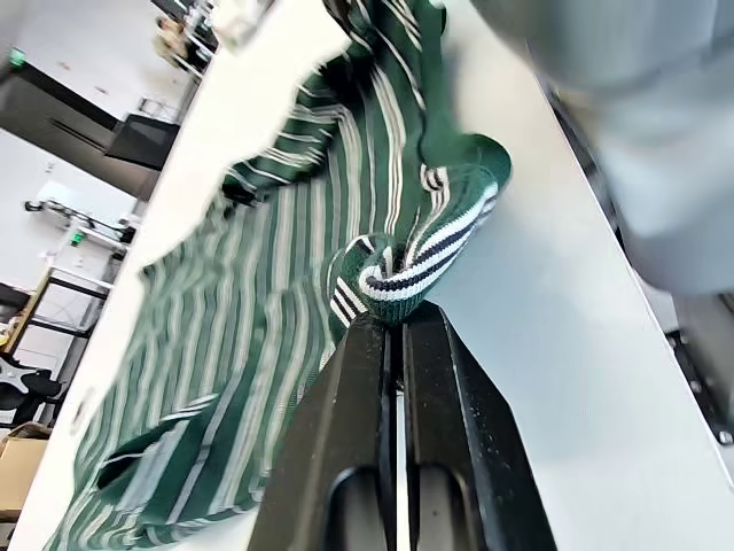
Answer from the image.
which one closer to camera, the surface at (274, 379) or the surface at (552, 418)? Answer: the surface at (552, 418)
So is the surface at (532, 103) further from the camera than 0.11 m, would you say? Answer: yes
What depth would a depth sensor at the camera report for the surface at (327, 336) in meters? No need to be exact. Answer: 0.17 m
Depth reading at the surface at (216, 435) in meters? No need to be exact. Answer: 0.19 m
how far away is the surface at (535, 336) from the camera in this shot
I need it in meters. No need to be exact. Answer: 0.12 m
